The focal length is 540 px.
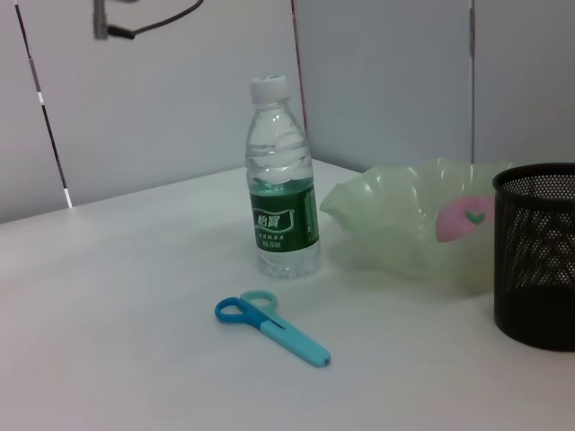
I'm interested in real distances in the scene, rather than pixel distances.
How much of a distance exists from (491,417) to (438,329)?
0.306 feet

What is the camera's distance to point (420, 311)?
42.4 centimetres

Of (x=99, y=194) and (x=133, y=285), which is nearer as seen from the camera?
(x=133, y=285)

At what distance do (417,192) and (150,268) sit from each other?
11.36 inches

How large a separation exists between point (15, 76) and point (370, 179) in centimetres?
50.1

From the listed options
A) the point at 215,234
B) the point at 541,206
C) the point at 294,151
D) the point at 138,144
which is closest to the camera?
the point at 541,206

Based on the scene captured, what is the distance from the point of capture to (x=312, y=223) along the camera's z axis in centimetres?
48.8

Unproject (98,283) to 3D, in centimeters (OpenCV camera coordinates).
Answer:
(-19.1, 6.5, 53.7)

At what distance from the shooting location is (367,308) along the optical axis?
0.44m

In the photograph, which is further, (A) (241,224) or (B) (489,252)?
(A) (241,224)

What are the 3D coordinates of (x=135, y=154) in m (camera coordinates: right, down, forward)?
(-0.241, -0.094, 0.833)

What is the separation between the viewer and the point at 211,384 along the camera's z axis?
363mm

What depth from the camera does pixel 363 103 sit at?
776 millimetres

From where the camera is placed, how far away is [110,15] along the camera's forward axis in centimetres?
76.8

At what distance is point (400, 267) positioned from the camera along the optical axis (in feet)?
1.56

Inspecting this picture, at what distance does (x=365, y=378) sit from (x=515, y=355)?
100 millimetres

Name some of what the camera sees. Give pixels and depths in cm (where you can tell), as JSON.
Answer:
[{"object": "peach", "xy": [467, 218], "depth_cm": 47.9}, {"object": "bottle", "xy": [283, 180], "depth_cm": 46.3}, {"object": "fruit plate", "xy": [395, 225]}]

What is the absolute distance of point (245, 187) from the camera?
0.81 meters
